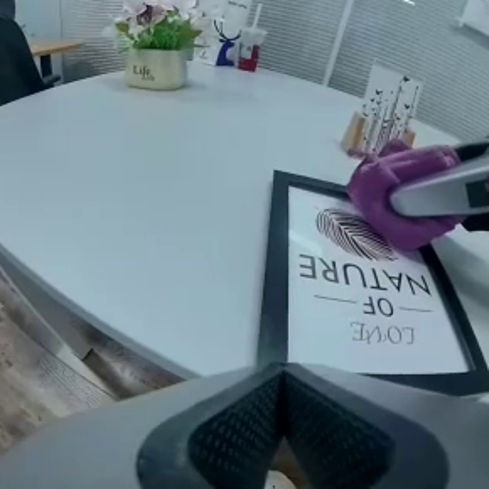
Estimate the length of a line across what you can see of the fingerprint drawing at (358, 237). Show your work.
Actual span ~ 7.4 cm
Edge pixels: (321, 213), (392, 260)
Span in pixels = sqrt((392 - 321)**2 + (260 - 213)**2) = 85 px
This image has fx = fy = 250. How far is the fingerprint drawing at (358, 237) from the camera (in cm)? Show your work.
Depth = focal length * actual span / span in pixels = 250 * 7.4 / 85 = 21.8 cm
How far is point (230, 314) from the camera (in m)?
0.14
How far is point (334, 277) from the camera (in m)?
0.17
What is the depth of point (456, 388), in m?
0.12
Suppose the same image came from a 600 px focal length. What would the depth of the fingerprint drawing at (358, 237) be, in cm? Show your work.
Depth = focal length * actual span / span in pixels = 600 * 7.4 / 85 = 52.2 cm
